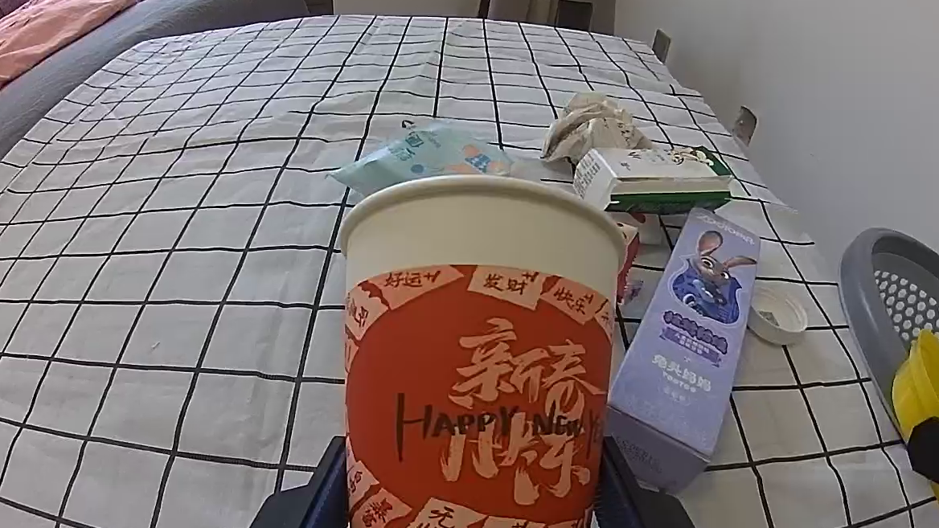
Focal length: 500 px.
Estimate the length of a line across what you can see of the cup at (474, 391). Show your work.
Actual span ≈ 5.2 cm
Opposite edges: (346, 391), (606, 391)
Span in the image = 606 − 346 = 260 px
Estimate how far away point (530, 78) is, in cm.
41.0
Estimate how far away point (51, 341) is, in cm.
18.6
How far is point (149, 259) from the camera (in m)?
0.228
